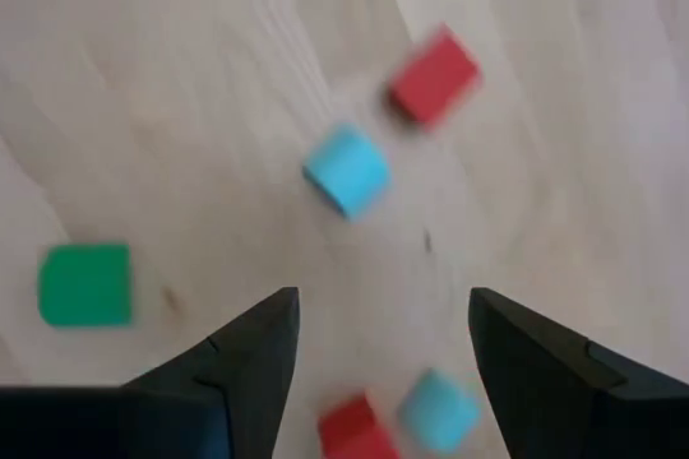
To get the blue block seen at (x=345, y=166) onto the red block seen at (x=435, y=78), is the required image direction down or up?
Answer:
Up.
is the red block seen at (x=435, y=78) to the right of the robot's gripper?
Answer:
Yes.
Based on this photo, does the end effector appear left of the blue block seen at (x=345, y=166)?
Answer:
No.
